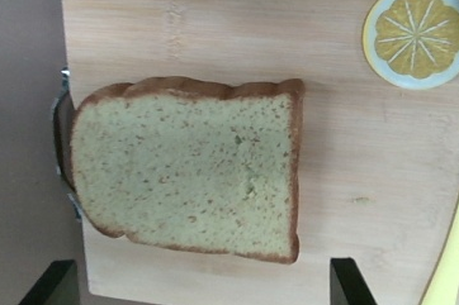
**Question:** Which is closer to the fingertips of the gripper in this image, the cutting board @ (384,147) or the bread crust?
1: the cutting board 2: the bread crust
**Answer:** 2

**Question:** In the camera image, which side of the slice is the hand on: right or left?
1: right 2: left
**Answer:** 1

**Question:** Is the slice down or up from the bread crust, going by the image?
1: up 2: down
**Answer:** 2

